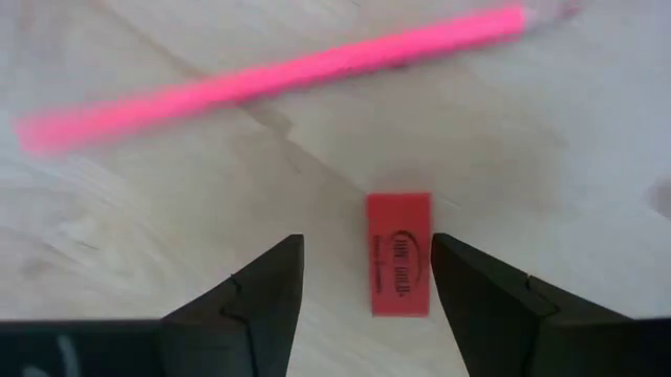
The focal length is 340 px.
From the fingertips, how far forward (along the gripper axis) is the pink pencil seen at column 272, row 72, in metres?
0.012 metres
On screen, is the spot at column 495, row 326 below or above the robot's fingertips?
Below
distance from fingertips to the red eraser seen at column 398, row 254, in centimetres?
1.1 centimetres
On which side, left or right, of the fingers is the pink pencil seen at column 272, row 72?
Left
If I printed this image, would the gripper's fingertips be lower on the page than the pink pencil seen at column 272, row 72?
Yes
